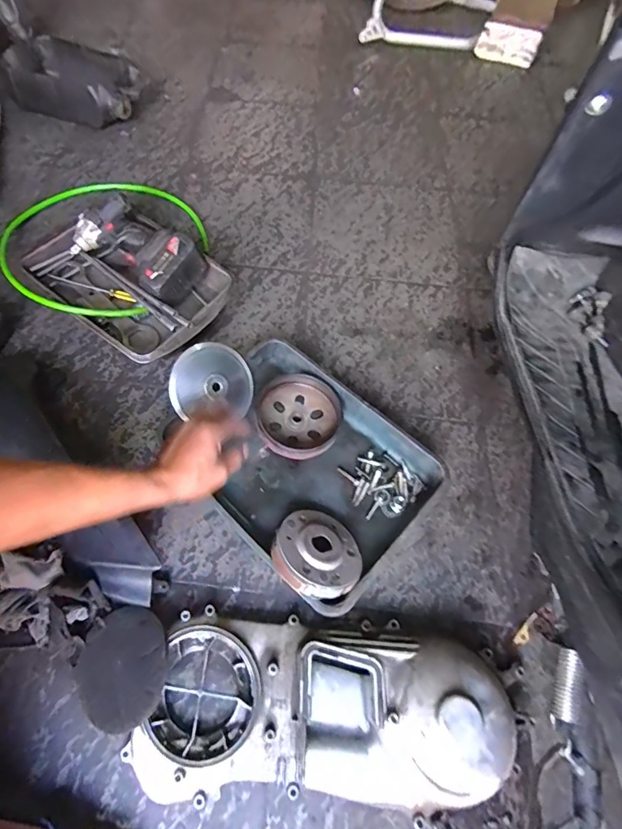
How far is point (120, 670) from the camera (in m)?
0.511
